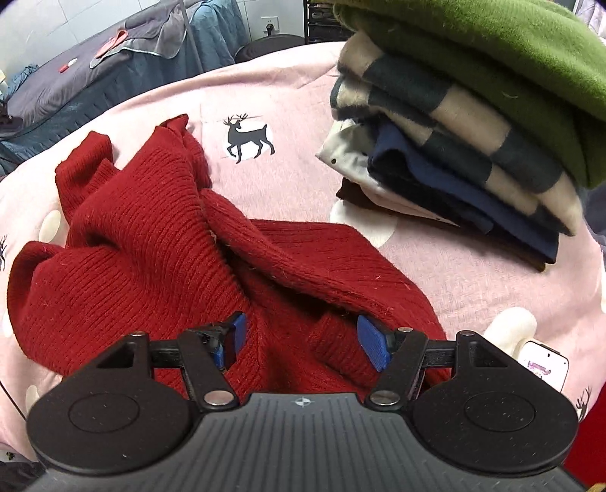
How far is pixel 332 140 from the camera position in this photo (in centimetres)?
20.9

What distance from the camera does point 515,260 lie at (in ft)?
0.628

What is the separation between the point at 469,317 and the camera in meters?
0.190

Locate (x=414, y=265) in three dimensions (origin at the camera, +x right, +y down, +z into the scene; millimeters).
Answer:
(93, 16, 226)

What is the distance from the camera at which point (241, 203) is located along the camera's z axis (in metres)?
0.301

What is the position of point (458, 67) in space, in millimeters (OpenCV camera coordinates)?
(85, -99, 115)

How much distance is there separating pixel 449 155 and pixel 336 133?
0.302 feet

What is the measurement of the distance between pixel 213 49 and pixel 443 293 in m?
1.012

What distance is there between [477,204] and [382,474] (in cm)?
18.3

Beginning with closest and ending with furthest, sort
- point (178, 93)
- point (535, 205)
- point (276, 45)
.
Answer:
point (535, 205) → point (178, 93) → point (276, 45)

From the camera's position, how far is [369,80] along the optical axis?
154 mm

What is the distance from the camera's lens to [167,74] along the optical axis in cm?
73.0

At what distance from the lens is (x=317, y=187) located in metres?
0.292

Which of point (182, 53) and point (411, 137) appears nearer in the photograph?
point (411, 137)

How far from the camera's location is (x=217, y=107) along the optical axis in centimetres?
38.6

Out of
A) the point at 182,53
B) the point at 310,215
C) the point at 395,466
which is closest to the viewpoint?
the point at 395,466

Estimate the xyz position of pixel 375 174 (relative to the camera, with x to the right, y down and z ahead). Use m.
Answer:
(0.051, -0.053, 0.197)

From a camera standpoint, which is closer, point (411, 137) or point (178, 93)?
point (411, 137)

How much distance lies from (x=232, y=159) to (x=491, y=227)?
0.966ft

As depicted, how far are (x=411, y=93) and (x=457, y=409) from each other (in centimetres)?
16.3

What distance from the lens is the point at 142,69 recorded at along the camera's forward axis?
0.655 meters

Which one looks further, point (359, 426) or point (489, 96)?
point (489, 96)

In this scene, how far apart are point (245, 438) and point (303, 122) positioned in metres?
0.351
